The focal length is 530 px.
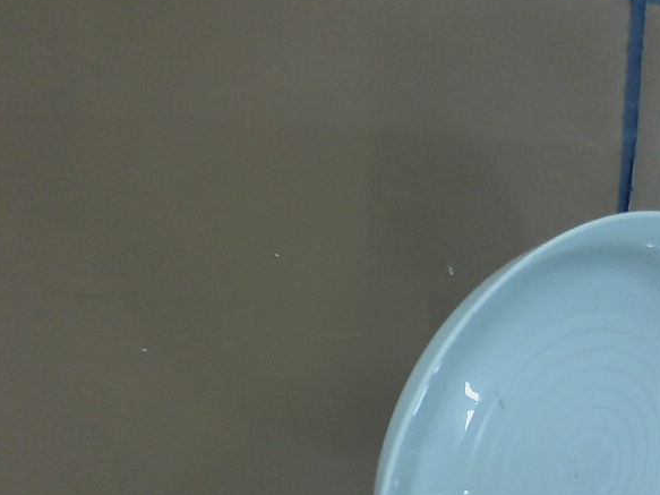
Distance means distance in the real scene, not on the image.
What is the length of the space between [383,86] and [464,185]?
0.195 ft

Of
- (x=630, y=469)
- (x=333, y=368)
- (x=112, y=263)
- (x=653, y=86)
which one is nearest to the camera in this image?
(x=630, y=469)

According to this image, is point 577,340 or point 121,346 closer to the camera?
point 577,340

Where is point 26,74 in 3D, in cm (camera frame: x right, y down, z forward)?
(-11.1, -6.3, 19.8)

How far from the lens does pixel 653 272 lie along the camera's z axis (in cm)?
17.6

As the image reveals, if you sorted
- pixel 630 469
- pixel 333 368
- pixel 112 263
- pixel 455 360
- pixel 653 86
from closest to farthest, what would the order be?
pixel 455 360 < pixel 630 469 < pixel 112 263 < pixel 333 368 < pixel 653 86

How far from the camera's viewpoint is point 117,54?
0.21m

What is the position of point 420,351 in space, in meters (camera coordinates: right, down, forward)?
(0.043, 0.049, 0.249)

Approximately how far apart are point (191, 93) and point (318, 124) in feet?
0.17

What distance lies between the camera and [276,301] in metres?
0.23

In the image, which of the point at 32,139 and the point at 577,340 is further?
the point at 32,139

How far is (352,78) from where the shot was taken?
234mm

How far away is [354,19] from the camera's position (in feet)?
0.76

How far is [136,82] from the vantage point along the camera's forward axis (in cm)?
20.9

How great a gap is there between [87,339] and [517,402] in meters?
0.16

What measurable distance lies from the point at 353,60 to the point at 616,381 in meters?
0.16

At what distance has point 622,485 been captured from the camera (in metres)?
0.18

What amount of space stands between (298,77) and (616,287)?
0.480 feet

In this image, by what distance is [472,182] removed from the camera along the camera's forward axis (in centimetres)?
25.3

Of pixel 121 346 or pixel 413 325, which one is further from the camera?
pixel 413 325

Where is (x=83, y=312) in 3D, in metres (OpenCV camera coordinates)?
(-0.096, 0.025, 0.207)

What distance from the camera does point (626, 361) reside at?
0.575 feet
